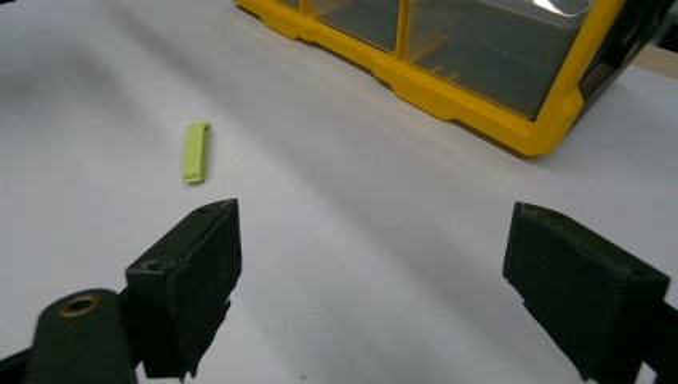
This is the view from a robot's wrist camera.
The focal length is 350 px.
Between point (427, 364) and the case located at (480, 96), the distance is 7 in.
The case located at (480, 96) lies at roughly 10 in from the camera.
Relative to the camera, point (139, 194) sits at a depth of 10 in.
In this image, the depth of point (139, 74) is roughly 14 in.
